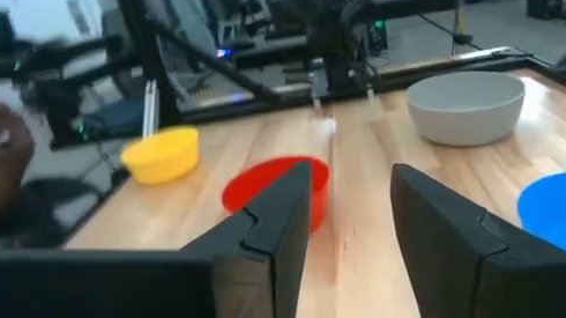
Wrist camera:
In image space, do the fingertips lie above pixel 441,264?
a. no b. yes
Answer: b.
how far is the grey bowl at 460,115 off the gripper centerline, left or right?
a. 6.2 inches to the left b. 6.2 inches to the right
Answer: b.
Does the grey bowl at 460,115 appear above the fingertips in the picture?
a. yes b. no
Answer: a.
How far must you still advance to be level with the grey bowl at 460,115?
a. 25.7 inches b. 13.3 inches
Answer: b.
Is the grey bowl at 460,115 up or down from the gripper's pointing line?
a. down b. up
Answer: a.
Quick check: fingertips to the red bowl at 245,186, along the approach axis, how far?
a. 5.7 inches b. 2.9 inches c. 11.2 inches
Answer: c.
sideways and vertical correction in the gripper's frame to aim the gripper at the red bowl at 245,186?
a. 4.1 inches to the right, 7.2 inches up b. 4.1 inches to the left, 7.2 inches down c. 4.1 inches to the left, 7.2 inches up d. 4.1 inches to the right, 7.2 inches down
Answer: b.
